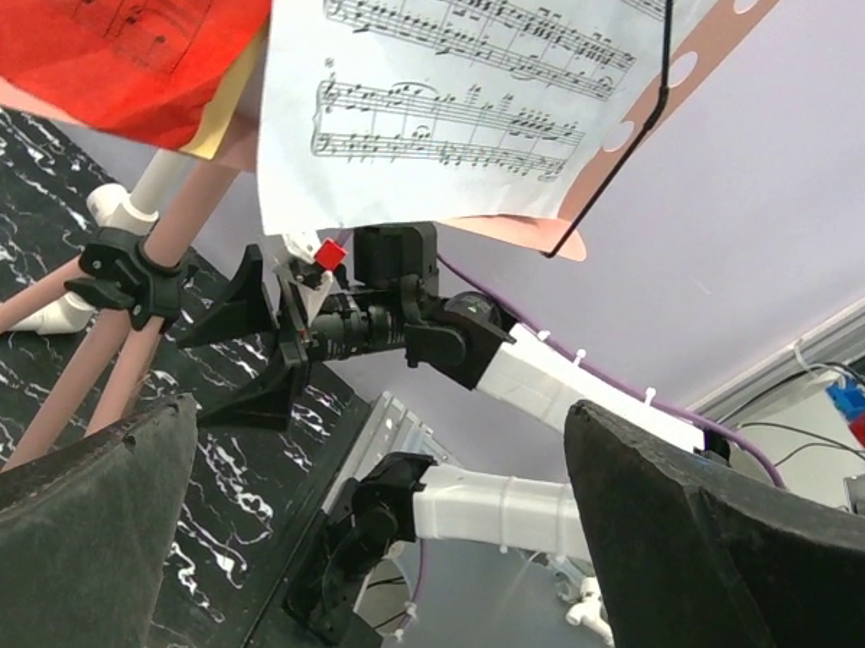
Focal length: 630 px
**Pulling the pink tripod leg at (x=48, y=289) toward the side edge of the photo it's farthest from: left or right?**
Right

**Fill the blank with left or right so the sentence is incorrect for the camera view: 'The gripper is not to the ___ of the pink tripod leg at (x=48, y=289).'**
Right

